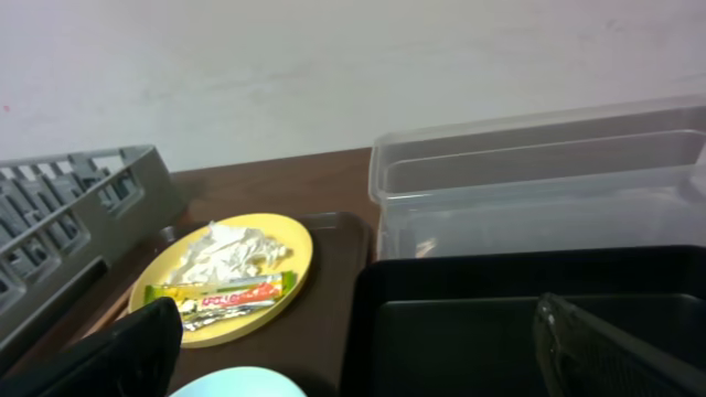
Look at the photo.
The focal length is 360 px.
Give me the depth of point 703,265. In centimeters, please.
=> 25.8 cm
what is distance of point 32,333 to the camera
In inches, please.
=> 13.0 in
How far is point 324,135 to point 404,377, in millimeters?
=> 437 mm
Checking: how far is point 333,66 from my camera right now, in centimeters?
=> 56.0 cm
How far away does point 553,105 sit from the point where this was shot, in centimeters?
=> 55.7 cm
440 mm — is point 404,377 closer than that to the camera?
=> yes
